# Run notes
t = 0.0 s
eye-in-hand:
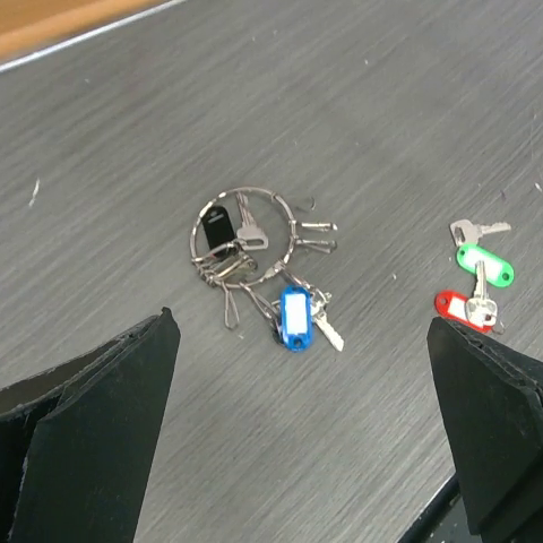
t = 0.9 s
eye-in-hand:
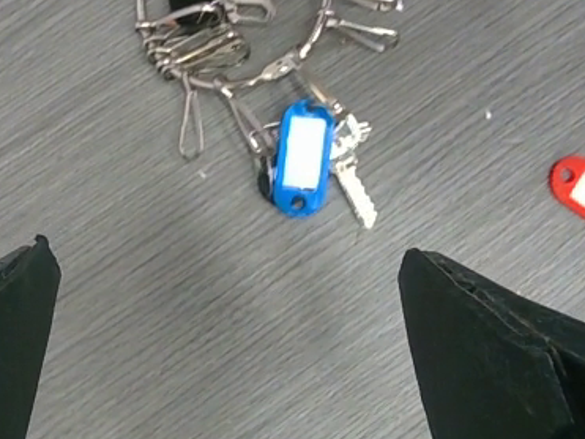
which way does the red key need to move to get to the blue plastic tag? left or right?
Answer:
left
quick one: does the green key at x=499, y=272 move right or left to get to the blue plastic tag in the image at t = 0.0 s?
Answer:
left
